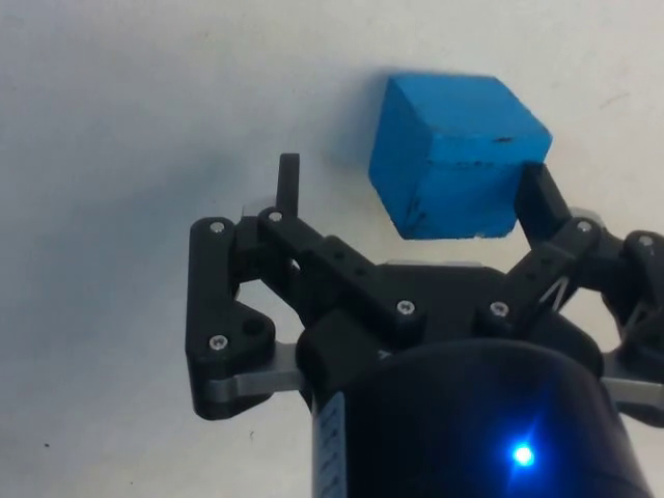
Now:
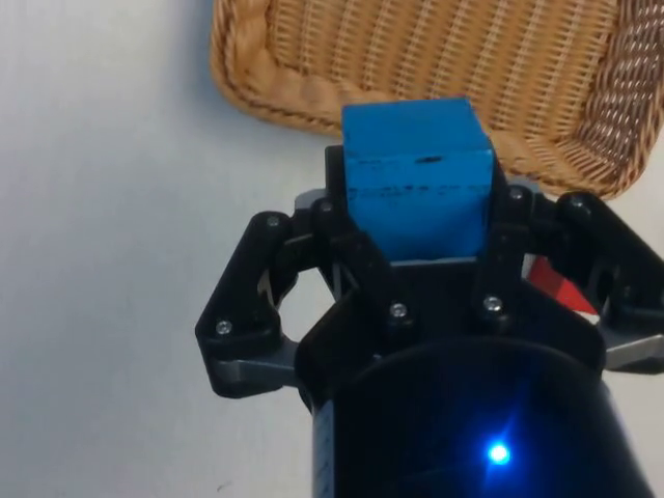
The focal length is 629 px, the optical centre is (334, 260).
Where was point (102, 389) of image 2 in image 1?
[182, 81]
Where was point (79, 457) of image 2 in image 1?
[108, 193]
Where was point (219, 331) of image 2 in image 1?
moved
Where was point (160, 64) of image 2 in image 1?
out of view
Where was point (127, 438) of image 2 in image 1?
[199, 184]
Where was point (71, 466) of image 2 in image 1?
[89, 205]
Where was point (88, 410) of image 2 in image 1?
[146, 114]
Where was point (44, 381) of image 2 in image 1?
[76, 29]
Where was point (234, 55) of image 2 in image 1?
out of view
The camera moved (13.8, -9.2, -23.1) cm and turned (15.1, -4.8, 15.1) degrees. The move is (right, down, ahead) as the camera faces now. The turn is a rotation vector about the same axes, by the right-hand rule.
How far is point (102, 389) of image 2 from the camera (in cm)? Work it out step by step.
Same point in image 1: (182, 81)
Lens distortion: small
Corrected for the turn = (182, 81) rotated by (-15.1, 4.8, -15.1) degrees = (222, 288)
Disparity in x = 222 - 102 = 120 px
Pixels from centre = 222 - 334 = -112 px
Depth = (focal length * move right - pixels from centre * move ahead) / disparity = (629 * 13.8 - (-112) * (-23.1)) / 120 = (8680.2 - 2587.2) / 120 = 6093 / 120 = 50.8 cm
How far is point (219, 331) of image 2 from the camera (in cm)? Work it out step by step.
Same point in image 1: it moved, so can't triangulate
Depth by eye: about 15.1 cm
